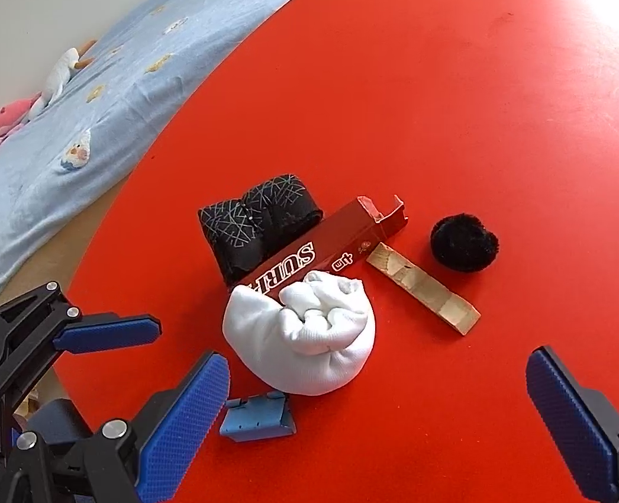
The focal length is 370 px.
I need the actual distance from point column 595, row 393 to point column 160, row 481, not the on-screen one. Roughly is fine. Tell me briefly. approx 0.11m
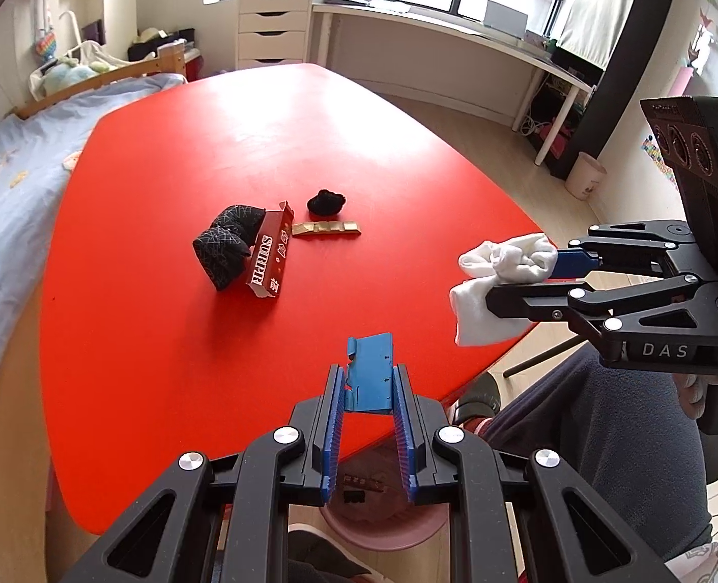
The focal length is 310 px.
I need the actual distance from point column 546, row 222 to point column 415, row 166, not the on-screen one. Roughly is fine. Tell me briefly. approx 1.14m
